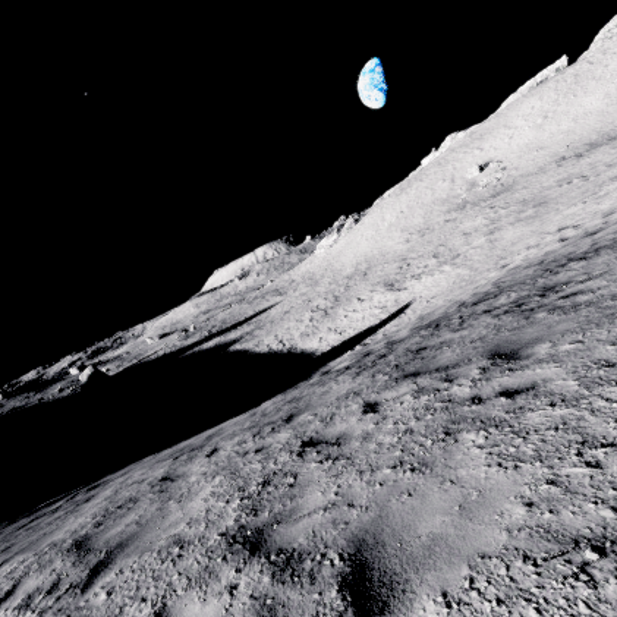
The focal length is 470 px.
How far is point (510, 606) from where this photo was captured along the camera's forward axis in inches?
92.9

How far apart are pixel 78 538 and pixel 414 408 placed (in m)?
5.84

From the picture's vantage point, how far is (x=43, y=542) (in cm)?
821

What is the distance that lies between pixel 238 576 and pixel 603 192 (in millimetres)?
30820

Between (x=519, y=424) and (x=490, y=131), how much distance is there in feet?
263

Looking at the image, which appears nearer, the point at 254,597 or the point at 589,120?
the point at 254,597

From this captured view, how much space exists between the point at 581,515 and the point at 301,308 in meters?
60.3

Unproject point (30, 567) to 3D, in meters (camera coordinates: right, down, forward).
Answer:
(-4.34, 4.06, 6.86)

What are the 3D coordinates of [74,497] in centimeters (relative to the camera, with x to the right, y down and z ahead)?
(-733, 593, 1396)

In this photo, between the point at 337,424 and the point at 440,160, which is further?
the point at 440,160

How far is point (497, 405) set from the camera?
15.9 ft

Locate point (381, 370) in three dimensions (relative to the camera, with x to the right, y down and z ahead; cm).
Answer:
(146, 128, 942)

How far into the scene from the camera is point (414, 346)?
1066 centimetres

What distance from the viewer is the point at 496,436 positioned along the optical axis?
13.9ft

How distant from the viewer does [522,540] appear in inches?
110

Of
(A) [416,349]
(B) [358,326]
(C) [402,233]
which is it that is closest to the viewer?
(A) [416,349]

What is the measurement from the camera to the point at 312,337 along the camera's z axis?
150 ft

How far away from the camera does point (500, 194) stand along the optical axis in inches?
2124

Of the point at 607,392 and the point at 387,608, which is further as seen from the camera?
the point at 607,392

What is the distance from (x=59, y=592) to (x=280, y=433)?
3847 mm

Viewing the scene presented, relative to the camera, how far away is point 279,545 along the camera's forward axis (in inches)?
159

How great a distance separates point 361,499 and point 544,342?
331 cm

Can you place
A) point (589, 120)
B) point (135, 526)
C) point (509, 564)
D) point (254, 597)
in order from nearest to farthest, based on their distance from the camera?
point (509, 564), point (254, 597), point (135, 526), point (589, 120)
